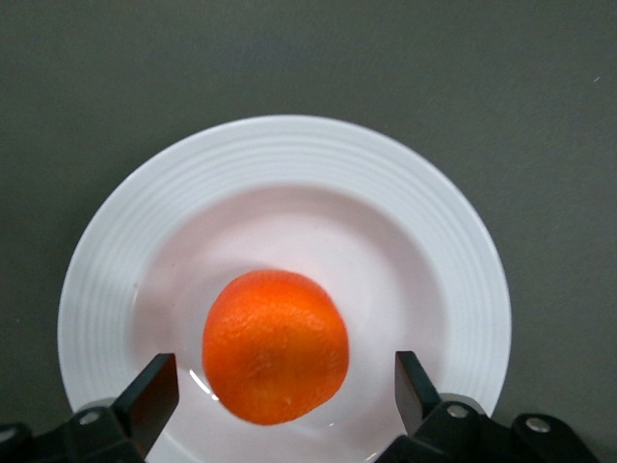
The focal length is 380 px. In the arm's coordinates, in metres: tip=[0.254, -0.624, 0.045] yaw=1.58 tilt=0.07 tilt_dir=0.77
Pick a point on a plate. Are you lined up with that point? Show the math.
Plate: pixel (322, 198)
Going straight down, the gripper lands at: (288, 376)
Error right in the picture ~ 0.019 m
Error up in the picture ~ 0.077 m
Picture right, in the arm's axes = (cos(yaw), sin(yaw)) = (cos(1.58), sin(1.58)) = (-0.009, 1.000)
Picture up, in the arm's axes = (-sin(yaw), cos(yaw)) = (-1.000, -0.009)
Move = error right * picture right + error up * picture up = 0.019 * (-0.009, 1.000) + 0.077 * (-1.000, -0.009) = (-0.077, 0.018) m
Target = tip + move = (0.254, -0.624) + (-0.077, 0.018) = (0.177, -0.606) m
Distance to move = sqrt((-0.077)**2 + 0.018**2) = 0.079 m
Lined up (within 0.02 m)? 0.079 >= 0.02, so no
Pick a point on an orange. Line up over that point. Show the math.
Orange: pixel (275, 356)
Going straight down, the gripper lands at: (288, 376)
Error right in the picture ~ -0.005 m
Error up in the picture ~ 0.014 m
Picture right, in the arm's axes = (cos(yaw), sin(yaw)) = (cos(1.58), sin(1.58)) = (-0.009, 1.000)
Picture up, in the arm's axes = (-sin(yaw), cos(yaw)) = (-1.000, -0.009)
Move = error right * picture right + error up * picture up = -0.005 * (-0.009, 1.000) + 0.014 * (-1.000, -0.009) = (-0.014, -0.005) m
Target = tip + move = (0.254, -0.624) + (-0.014, -0.005) = (0.240, -0.629) m
Distance to move = sqrt((-0.014)**2 + (-0.005)**2) = 0.015 m
Lined up before the move (within 0.02 m)? 0.015 < 0.02, so yes
